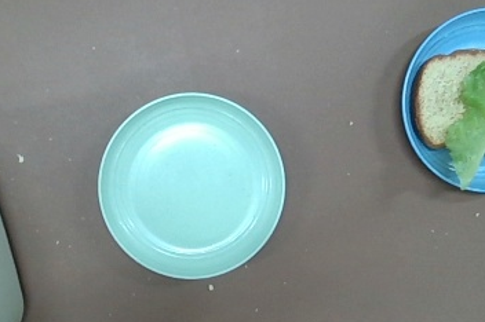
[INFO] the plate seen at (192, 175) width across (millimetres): 199
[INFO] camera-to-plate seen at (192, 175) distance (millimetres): 585
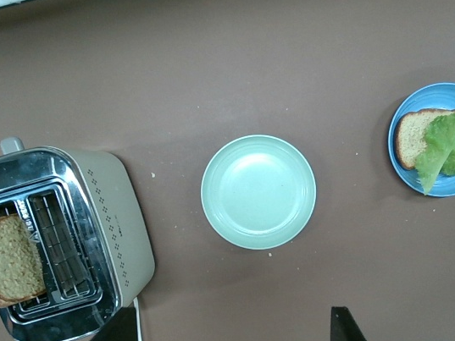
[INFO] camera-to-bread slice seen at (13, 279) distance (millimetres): 391
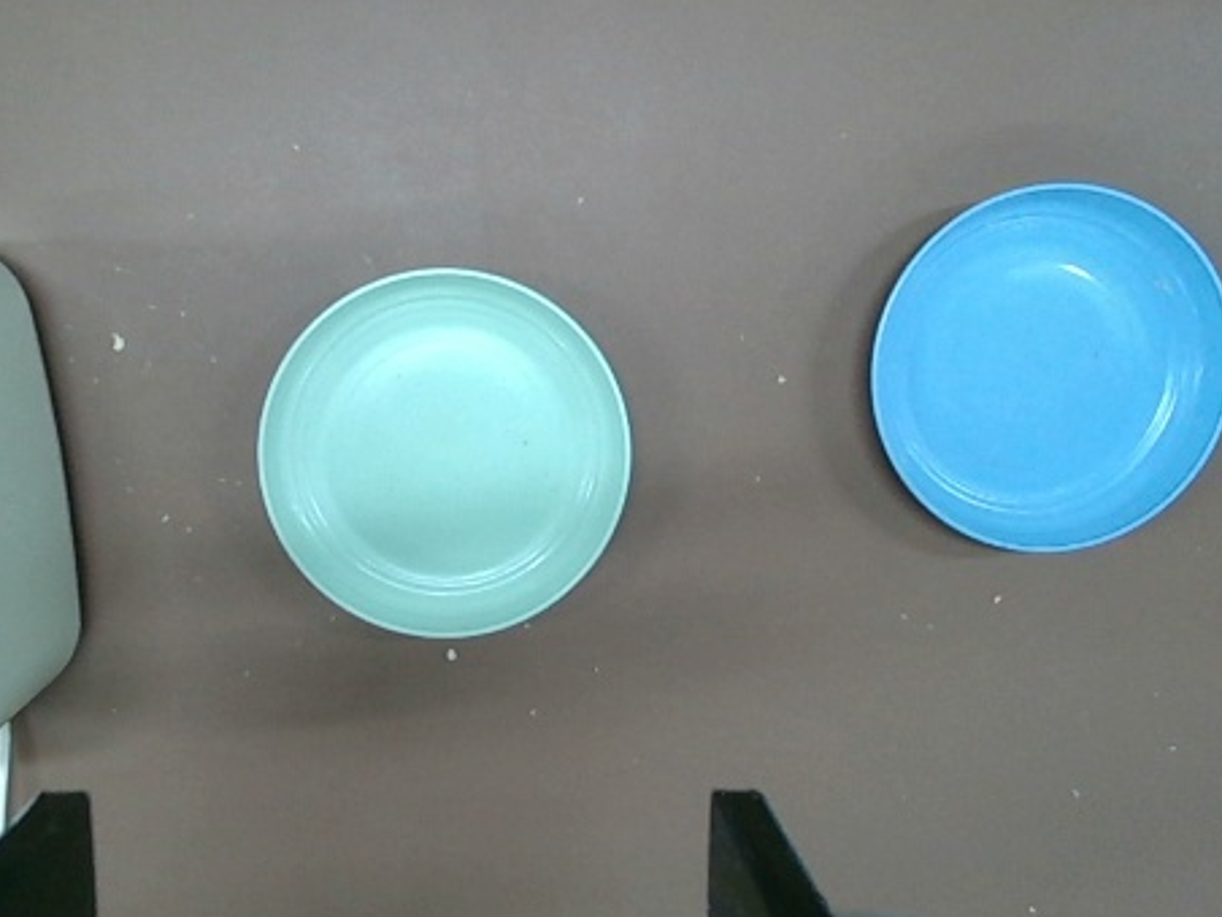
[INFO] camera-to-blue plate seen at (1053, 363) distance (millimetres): 573
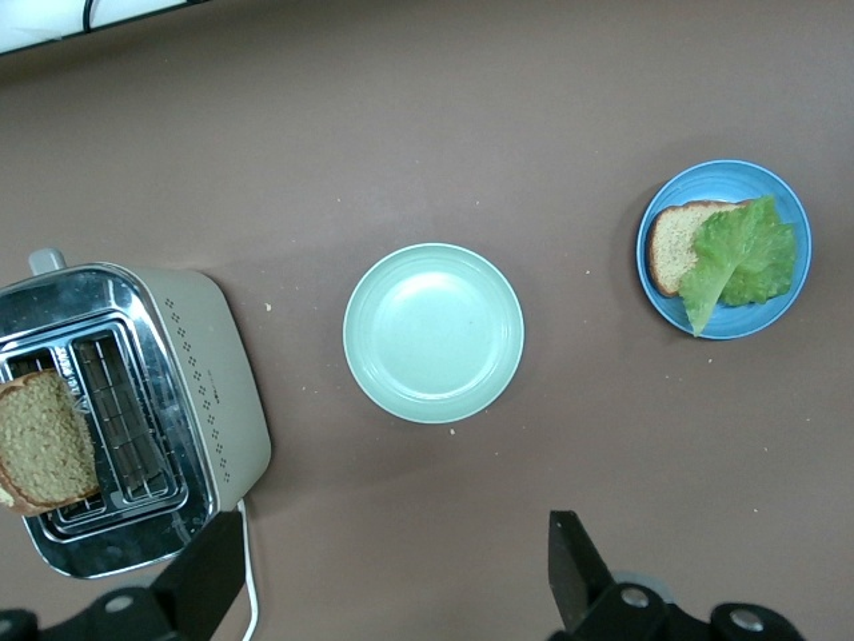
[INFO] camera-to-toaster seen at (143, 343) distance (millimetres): 407
